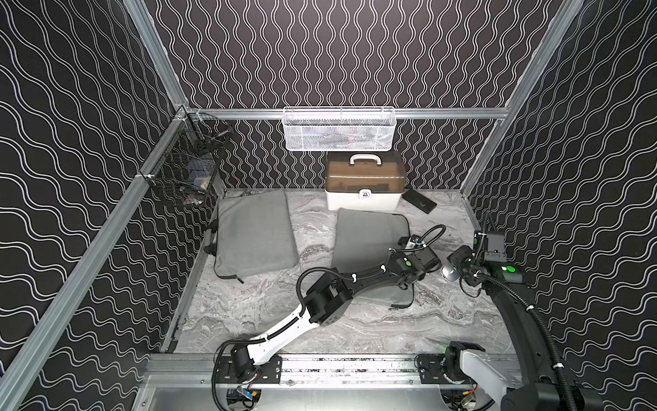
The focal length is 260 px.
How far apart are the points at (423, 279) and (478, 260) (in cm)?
32.4
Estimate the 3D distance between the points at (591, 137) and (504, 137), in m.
0.37
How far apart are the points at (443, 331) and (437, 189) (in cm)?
68.9
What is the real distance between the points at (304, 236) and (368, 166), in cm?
38.7
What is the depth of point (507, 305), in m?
0.50
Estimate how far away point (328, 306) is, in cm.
62.1
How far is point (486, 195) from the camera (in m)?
1.11
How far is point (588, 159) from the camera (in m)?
0.66
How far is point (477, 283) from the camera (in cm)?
71.2
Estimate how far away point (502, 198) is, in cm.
100.8
